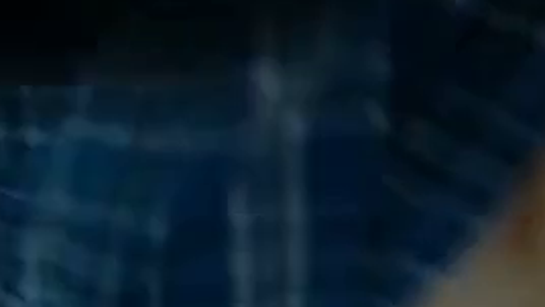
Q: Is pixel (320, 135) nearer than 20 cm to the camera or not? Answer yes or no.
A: No
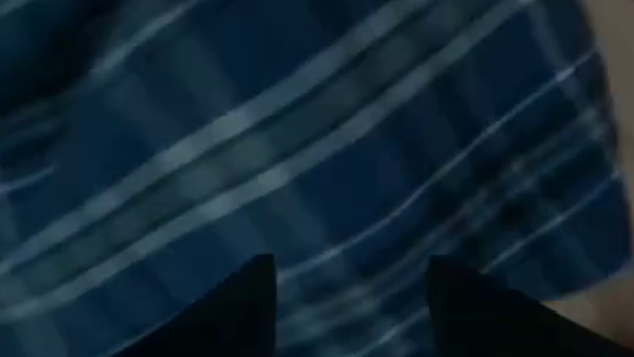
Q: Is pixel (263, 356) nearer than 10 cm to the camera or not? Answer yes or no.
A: Yes
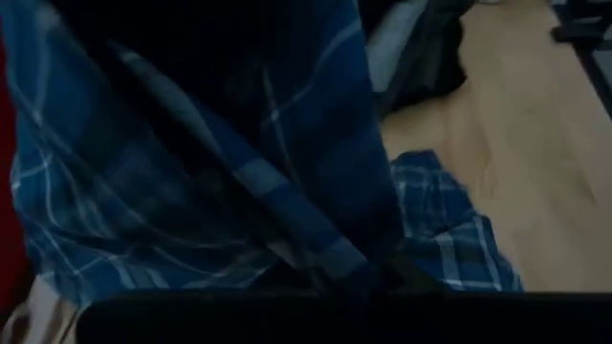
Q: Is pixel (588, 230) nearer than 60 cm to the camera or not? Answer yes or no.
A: Yes
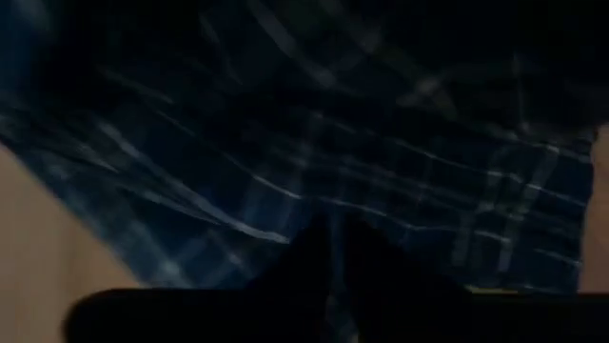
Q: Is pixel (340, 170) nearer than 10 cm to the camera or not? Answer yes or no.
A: No
